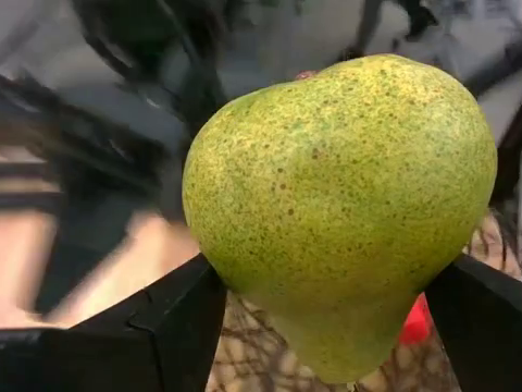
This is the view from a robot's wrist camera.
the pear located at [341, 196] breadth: 7.2 cm
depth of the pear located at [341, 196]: 7.2 cm
